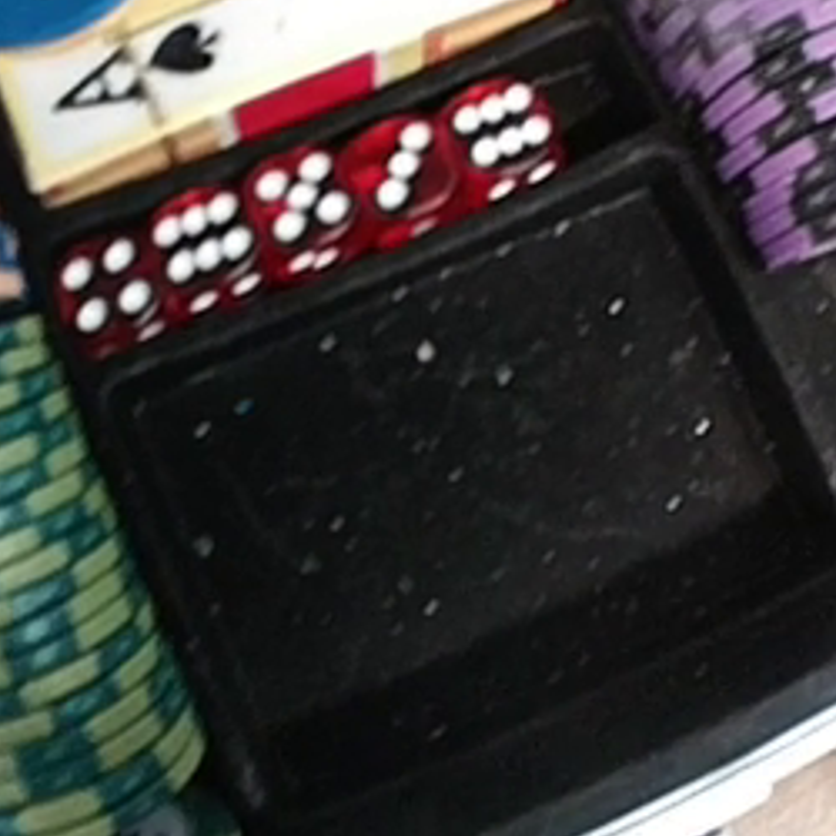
**Estimate the red dice located at <112, 299>'s real width, not how big it looks in the image. Report lengths in centimetres.**
1.6 cm.

